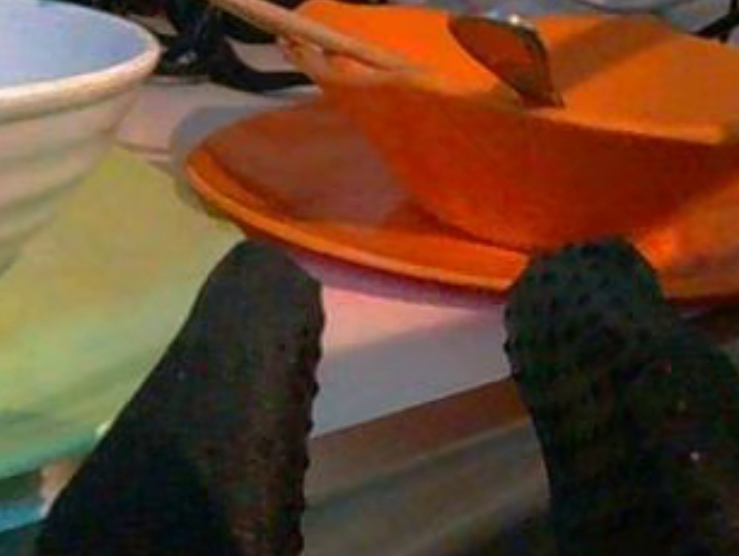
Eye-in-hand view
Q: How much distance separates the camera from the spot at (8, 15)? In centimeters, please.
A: ~26.6 centimeters
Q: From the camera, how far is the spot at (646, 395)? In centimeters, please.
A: ~7.6 centimeters
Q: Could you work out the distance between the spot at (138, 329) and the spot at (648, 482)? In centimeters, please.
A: ~16.4 centimeters
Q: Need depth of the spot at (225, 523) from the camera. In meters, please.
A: ~0.064 meters
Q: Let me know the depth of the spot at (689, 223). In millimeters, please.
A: ~337 millimeters
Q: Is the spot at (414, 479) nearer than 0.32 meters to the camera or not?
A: yes
